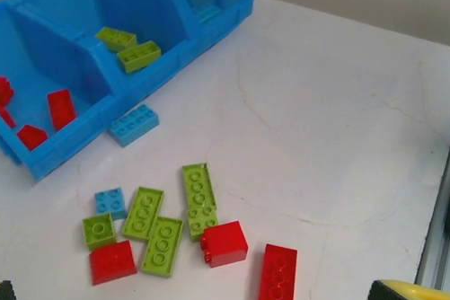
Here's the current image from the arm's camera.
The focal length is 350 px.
(1) Reading the picture like a line of English text, which of the red rectangular plastic brick located at (278,266) or the long lime brick located at (147,201) would you reach first?
Solution: The long lime brick
(2) Going sideways from the right border of the picture to the red rectangular plastic brick located at (278,266), would the path cross the long lime brick located at (147,201)'s horizontal position?
Solution: No
